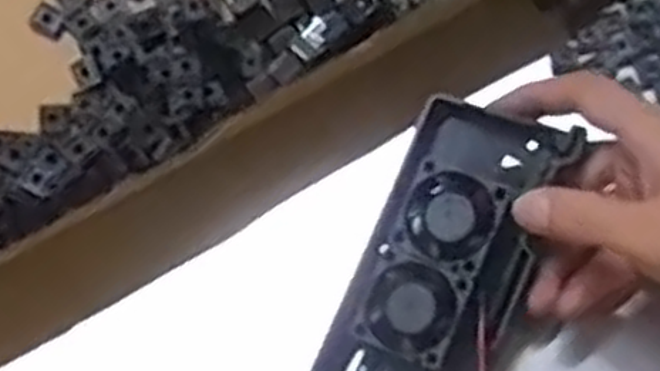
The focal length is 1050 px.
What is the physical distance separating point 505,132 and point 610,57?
80mm

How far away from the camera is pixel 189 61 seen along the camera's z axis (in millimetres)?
490

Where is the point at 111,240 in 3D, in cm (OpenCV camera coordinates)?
(-9.7, 2.6, 48.7)

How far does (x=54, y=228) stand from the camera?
0.475m

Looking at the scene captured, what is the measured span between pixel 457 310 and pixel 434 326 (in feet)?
0.038

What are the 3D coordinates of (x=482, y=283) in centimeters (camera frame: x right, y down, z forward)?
(6.1, 3.9, 41.7)

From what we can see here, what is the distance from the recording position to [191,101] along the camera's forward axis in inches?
19.26

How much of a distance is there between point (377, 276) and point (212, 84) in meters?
0.126

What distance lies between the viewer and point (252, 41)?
19.54 inches

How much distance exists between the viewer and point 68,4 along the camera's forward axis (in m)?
0.499

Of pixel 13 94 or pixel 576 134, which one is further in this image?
pixel 13 94

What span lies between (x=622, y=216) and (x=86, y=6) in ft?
0.856

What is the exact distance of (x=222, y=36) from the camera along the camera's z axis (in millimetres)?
495

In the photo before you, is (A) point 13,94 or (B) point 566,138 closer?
(B) point 566,138

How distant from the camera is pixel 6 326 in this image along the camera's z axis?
1.604 feet

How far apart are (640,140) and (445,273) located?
0.305 ft

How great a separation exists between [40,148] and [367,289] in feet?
0.539

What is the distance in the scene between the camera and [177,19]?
1.633 feet

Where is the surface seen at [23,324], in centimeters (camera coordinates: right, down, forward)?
(-13.7, 6.4, 49.1)

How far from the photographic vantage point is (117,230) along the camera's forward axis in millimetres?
485

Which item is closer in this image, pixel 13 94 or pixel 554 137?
pixel 554 137
